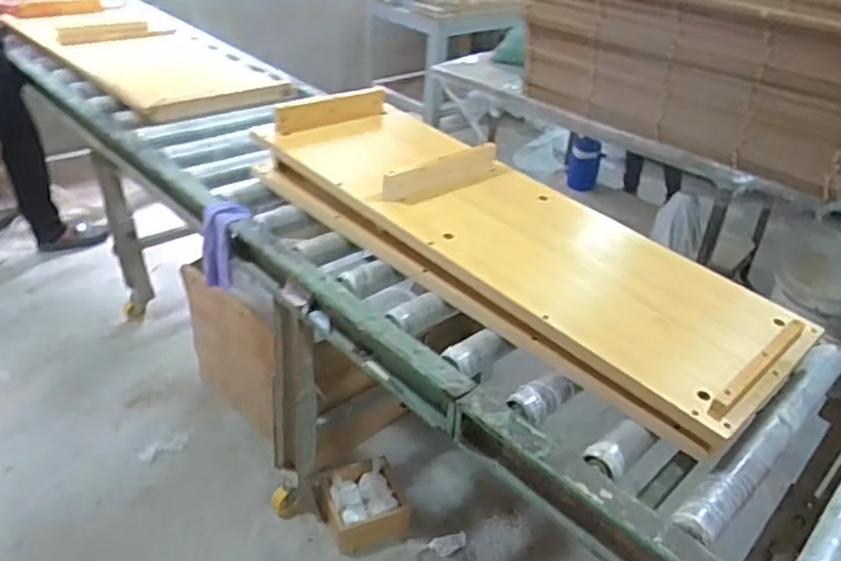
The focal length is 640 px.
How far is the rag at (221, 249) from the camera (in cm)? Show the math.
Edges: (232, 202), (208, 285)
Actual size: about 19.5 cm
Size in pixels = sqrt((232 - 208)^2 + (285 - 202)^2) = 86 px
Depth = focal length * actual size / size in pixels = 640 * 19.5 / 86 = 145.1 cm
